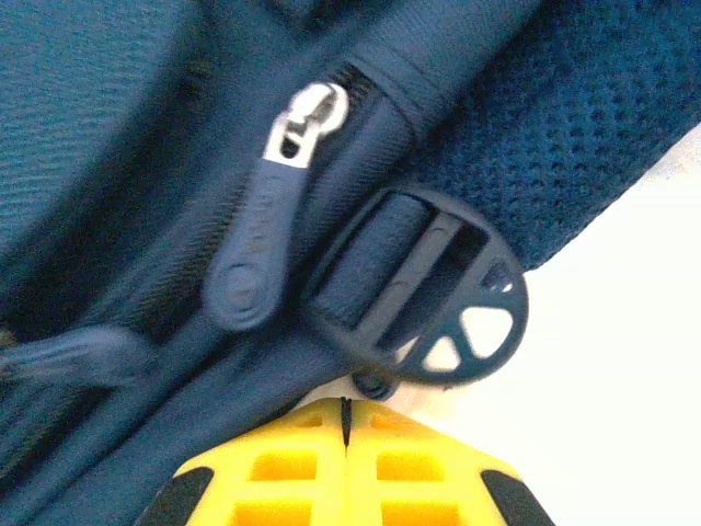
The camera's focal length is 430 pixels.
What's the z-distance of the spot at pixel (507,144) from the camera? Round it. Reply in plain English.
Depth: 8 centimeters.

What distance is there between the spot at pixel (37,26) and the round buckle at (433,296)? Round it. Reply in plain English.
It's about 9 centimeters.

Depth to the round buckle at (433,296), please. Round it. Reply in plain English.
Depth: 7 centimeters.

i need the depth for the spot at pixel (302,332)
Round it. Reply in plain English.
I'd say 7 centimeters.

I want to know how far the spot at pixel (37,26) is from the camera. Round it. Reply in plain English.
8 centimeters, roughly.

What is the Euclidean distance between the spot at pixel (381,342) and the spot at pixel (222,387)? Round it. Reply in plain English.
About 3 centimeters.

